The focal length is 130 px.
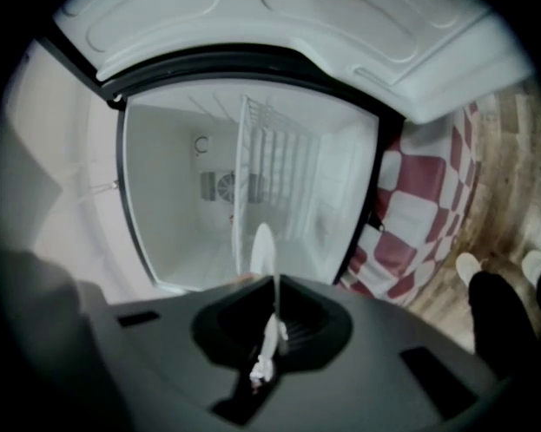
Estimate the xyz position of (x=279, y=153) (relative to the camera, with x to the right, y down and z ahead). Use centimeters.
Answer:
(2.4, -17.5, 34.0)

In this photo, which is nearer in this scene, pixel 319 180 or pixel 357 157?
pixel 357 157

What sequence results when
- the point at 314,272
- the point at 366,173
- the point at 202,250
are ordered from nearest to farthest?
the point at 366,173, the point at 314,272, the point at 202,250

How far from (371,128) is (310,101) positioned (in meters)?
0.112

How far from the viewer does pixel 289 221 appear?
42.7 cm

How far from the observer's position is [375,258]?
0.675ft

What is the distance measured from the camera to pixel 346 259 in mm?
257

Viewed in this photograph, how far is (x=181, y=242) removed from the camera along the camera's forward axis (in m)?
0.325

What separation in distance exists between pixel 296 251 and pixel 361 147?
12.70 inches

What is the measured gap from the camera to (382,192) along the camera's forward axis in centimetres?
19.7

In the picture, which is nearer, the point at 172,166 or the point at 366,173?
the point at 366,173

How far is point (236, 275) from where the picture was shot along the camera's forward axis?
292 mm

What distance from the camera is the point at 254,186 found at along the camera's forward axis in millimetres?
375

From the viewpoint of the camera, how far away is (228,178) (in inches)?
13.96

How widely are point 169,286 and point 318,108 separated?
456mm

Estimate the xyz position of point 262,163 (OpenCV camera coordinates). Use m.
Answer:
(-0.022, -0.147, 0.349)

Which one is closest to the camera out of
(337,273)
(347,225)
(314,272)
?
(347,225)

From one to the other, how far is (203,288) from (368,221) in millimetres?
367

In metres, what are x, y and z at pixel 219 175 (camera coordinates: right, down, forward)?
(-0.147, -0.115, 0.351)

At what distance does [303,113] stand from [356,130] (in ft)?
0.341

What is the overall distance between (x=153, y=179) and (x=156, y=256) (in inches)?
6.42

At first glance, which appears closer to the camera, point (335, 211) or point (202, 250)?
point (335, 211)

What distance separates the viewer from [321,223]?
33.4cm
